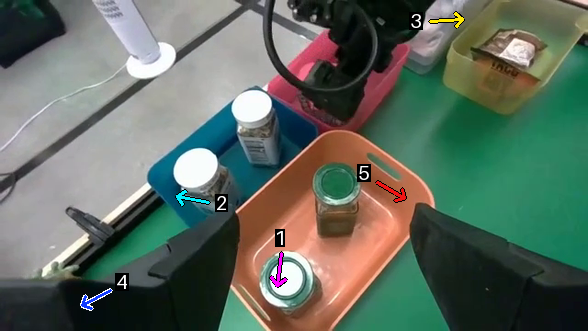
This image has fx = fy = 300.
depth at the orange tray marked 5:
34cm
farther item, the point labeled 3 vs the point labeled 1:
the point labeled 3
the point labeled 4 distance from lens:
4cm
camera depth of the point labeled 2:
39cm
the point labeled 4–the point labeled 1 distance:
22cm
